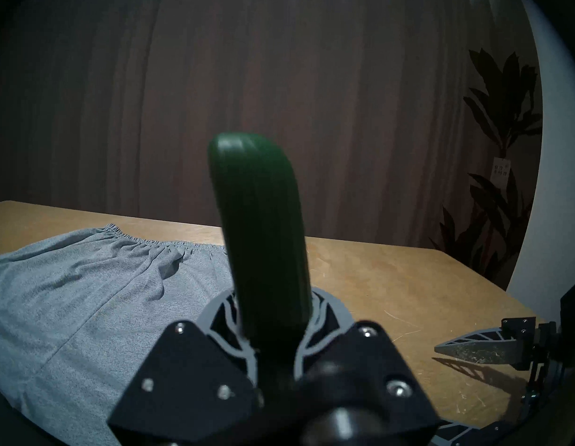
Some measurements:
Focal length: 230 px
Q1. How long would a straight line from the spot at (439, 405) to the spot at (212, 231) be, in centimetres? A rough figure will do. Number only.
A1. 44

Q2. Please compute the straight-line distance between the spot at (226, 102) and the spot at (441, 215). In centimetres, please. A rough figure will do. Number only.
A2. 122

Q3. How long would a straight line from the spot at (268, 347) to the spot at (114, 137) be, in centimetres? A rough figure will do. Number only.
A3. 130

